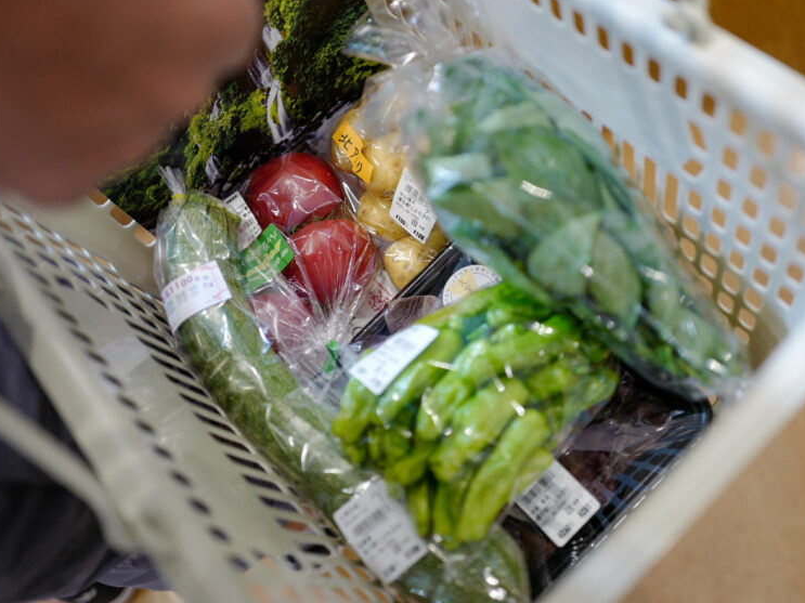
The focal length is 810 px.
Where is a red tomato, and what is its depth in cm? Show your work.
Position in the image: (293, 191)
Edge pixels: (246, 200), (339, 183)
Apparent size = sqrt((339 - 246)**2 + (200 - 183)**2) = 95 px
Physical size ~ 7.8 cm
Distance = focal length * physical size / apparent size = 810 * 7.8 / 95 = 66.5 cm
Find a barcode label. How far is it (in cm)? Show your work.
Position in the image: (379, 531)
Edge pixels: (356, 493), (405, 571)
Apparent size = sqrt((405 - 356)**2 + (571 - 493)**2) = 92 px
Physical size ~ 5.3 cm
Distance = focal length * physical size / apparent size = 810 * 5.3 / 92 = 46.7 cm
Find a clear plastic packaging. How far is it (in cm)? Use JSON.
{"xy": [306, 428], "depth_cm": 50.9}
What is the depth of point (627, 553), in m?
0.34
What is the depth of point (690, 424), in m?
0.52
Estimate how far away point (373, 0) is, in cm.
63.9
